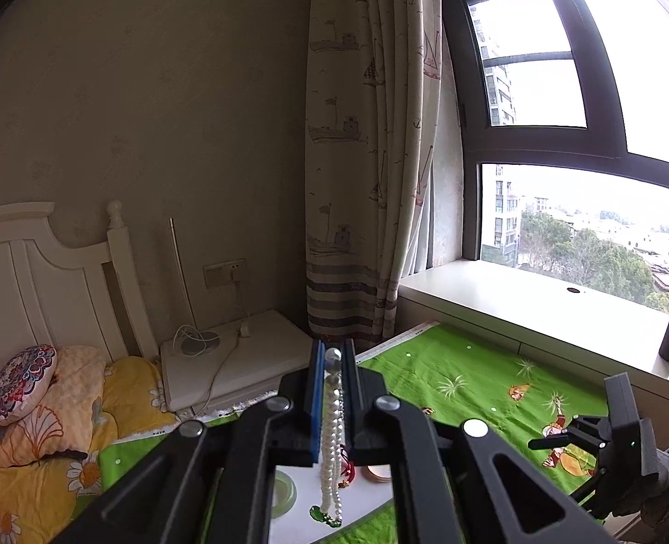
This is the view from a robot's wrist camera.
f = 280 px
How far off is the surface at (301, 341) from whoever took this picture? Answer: 93.4 cm.
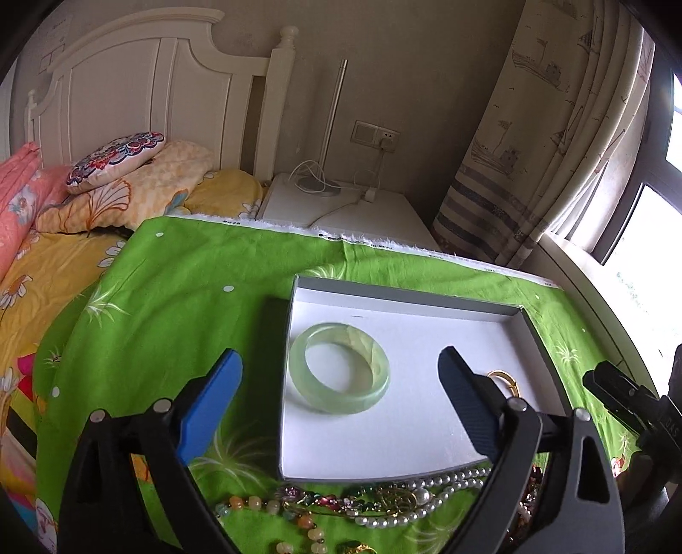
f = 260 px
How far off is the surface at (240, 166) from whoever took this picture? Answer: 85.6 cm.
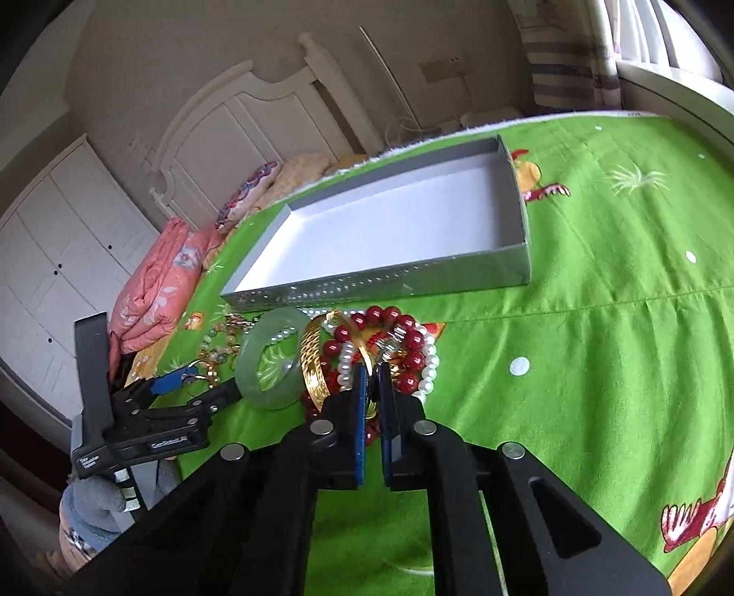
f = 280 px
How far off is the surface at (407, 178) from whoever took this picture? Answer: 28.6 cm.
